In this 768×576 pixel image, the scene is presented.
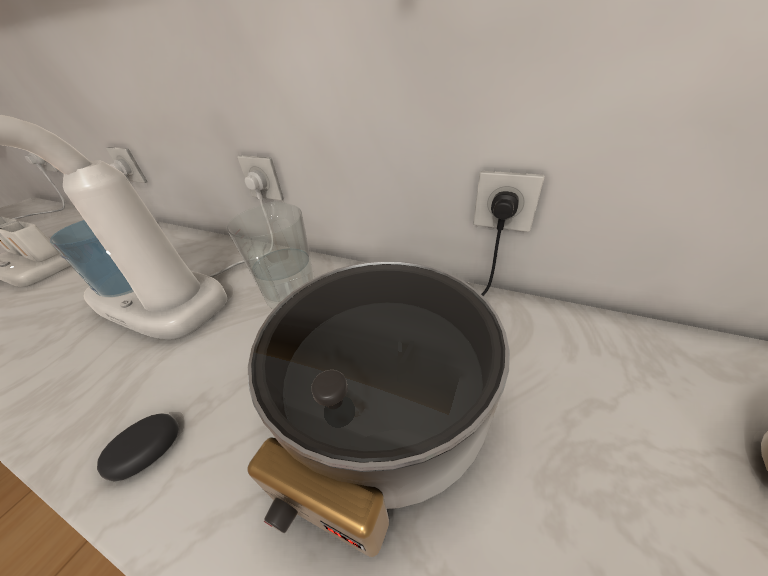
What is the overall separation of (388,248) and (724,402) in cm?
50.3

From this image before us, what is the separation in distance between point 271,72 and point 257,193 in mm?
215

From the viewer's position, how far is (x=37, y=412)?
405 mm

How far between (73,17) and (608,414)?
108.8 cm

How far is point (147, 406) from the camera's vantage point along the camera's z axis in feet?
1.310

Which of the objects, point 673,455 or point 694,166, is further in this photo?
point 694,166

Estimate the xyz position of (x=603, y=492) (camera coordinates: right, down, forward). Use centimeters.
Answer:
(21.4, 19.9, 28.9)

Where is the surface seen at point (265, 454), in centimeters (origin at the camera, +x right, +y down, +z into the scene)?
(-10.3, 14.5, 25.8)

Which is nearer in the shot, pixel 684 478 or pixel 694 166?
pixel 684 478

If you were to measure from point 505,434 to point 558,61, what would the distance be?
420 mm

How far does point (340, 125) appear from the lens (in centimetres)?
47.3

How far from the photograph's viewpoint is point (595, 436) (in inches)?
12.96

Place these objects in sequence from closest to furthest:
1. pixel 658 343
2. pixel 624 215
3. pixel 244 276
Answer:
1. pixel 624 215
2. pixel 658 343
3. pixel 244 276

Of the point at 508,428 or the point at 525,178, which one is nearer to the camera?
the point at 508,428

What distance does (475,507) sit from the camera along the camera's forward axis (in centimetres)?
28.8

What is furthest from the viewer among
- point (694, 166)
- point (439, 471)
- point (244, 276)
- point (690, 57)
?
point (244, 276)

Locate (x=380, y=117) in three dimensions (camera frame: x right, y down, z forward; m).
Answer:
(-0.005, -0.253, 0.441)

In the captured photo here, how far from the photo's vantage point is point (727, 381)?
0.367 metres

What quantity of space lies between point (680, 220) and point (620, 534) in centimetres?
35.8

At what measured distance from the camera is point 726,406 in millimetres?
344

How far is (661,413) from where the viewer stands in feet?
1.126

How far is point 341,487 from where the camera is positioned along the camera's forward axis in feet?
0.769

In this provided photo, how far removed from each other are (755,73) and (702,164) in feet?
0.271
